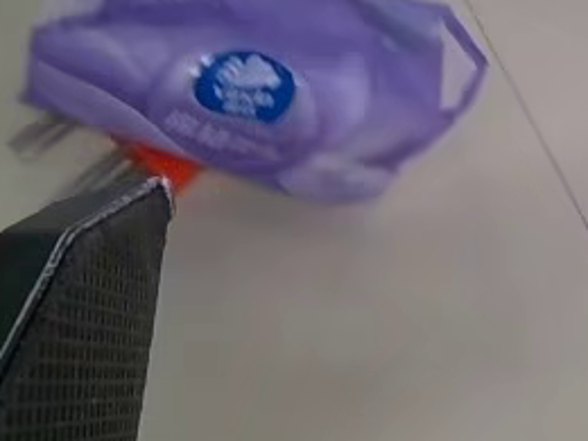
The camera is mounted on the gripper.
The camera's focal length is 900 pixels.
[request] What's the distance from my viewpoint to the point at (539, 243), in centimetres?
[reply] 33.8 cm
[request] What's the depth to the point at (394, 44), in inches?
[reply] 10.3 in
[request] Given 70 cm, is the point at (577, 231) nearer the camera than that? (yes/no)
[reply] yes
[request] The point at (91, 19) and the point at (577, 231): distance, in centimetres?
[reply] 20.6 cm
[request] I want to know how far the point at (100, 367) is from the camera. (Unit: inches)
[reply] 3.2 in
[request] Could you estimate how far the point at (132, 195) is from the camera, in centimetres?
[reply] 9.1 cm
